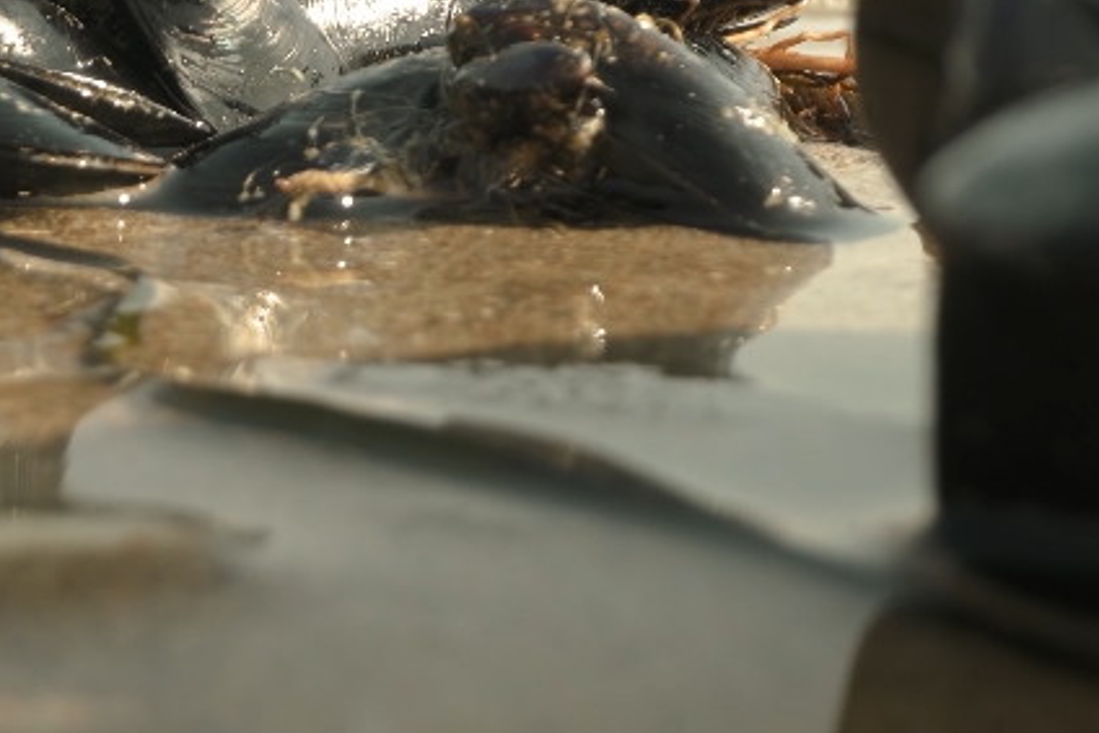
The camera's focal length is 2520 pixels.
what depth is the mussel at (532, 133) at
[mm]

222

